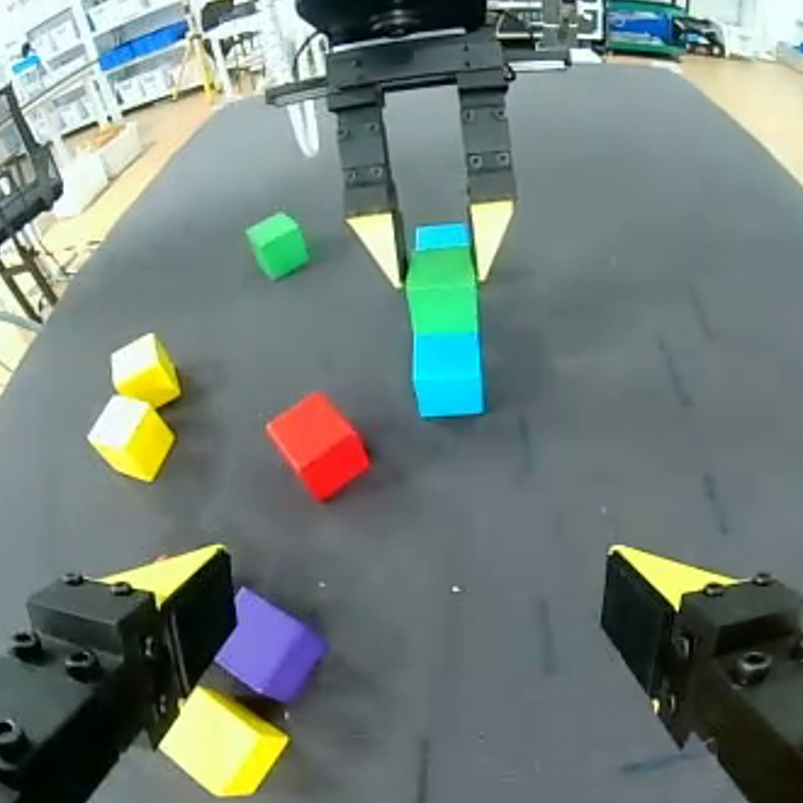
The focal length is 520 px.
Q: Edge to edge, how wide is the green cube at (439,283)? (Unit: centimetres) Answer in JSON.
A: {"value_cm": 2.9}
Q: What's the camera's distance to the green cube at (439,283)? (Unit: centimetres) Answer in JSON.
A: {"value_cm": 22.1}
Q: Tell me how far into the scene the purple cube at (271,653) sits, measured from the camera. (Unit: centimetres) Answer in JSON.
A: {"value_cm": 15.0}
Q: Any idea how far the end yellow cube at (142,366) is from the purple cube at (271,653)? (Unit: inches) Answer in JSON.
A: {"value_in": 7.0}
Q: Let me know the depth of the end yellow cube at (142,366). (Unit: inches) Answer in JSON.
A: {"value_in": 9.9}
